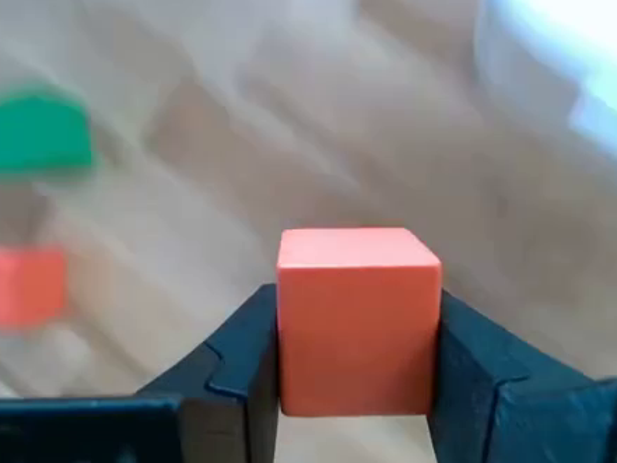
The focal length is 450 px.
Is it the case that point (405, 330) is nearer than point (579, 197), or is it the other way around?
point (405, 330)

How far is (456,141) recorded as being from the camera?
0.170 metres

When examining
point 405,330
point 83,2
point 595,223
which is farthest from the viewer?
point 83,2

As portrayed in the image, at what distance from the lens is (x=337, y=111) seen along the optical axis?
0.579 ft

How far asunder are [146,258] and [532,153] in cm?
15.9

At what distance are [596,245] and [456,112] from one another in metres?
0.069

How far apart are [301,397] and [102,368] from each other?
0.151m

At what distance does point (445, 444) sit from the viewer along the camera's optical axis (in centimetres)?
8.2

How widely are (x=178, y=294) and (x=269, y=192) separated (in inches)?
2.33

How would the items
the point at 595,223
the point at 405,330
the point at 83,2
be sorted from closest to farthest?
1. the point at 405,330
2. the point at 595,223
3. the point at 83,2

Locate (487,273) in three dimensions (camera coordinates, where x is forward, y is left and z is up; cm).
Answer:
(17.1, -6.7, -1.6)

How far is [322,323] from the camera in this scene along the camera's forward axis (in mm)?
82

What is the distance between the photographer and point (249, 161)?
0.604ft

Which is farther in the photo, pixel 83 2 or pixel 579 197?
pixel 83 2

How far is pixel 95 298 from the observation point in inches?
7.88

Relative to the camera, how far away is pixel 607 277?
0.164m

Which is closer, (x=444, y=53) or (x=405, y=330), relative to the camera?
(x=405, y=330)

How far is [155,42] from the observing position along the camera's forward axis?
0.616 feet

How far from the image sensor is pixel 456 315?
0.087 m

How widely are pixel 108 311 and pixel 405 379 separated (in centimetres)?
15.7

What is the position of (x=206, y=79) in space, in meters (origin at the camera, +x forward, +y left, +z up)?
(0.185, 0.042, 0.063)

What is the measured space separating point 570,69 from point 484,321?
12.0 cm

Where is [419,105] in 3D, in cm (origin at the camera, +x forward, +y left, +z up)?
(17.1, -4.2, 4.8)
